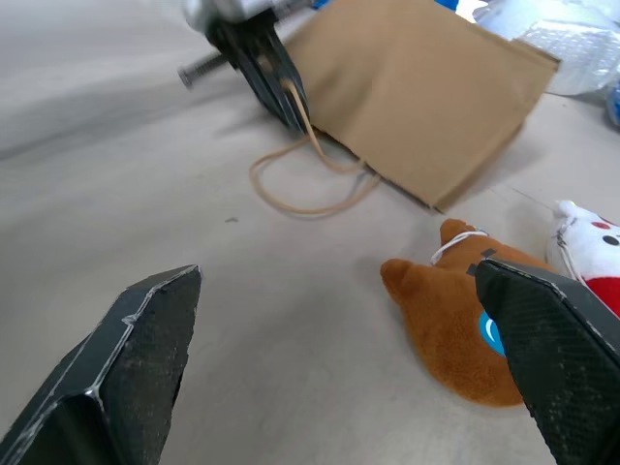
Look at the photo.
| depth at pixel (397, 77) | 31 centimetres |
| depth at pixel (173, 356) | 8 centimetres |
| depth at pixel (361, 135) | 31 centimetres |
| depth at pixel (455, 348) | 18 centimetres |
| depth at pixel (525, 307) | 8 centimetres |
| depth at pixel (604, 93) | 45 centimetres |
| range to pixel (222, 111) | 33 centimetres |
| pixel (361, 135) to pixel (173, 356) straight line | 26 centimetres |
